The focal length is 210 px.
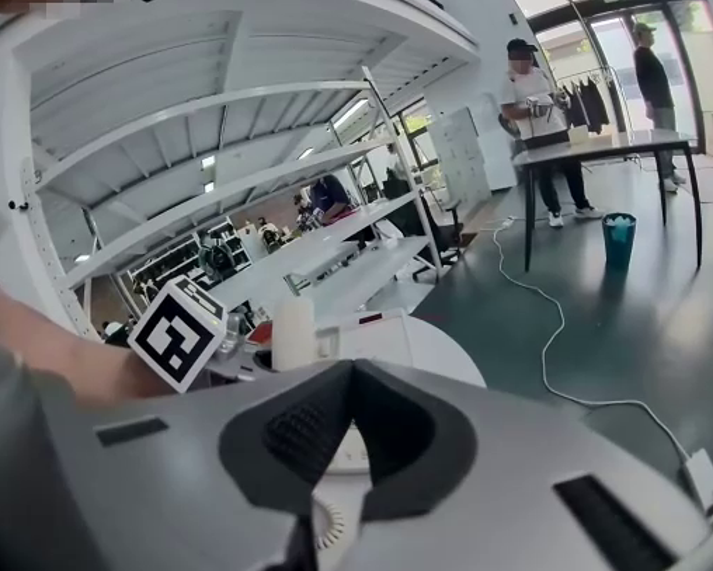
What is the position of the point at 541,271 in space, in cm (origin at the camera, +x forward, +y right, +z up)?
(119.7, 127.7, 5.7)

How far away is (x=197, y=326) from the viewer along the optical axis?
0.141 meters

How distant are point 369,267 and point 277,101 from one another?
4.037ft

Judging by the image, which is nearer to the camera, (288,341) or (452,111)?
(288,341)

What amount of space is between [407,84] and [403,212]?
3937mm

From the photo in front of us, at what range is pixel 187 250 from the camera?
4200mm

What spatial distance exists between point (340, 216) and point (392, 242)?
0.502 metres

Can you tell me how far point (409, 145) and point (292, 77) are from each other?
365.0cm

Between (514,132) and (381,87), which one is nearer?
(514,132)

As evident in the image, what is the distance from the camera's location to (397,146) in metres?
1.274

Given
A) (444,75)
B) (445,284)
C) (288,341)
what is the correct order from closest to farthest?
(288,341), (445,284), (444,75)

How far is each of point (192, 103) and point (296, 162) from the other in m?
0.552

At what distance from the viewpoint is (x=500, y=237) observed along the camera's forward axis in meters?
1.787

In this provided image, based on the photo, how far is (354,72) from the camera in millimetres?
2213

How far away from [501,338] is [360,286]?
0.865 metres

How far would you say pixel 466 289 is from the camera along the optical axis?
1.465 meters

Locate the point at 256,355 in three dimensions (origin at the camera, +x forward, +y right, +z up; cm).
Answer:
(21.5, -10.8, -7.8)

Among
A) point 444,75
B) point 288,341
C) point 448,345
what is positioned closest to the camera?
point 288,341

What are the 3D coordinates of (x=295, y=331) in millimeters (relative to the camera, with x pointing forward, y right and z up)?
(210, -61, -48)

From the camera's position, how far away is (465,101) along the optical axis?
2.803m

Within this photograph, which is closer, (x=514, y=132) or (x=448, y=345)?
(x=448, y=345)

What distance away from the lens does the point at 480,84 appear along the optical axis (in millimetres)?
2433

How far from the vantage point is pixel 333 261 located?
1718mm
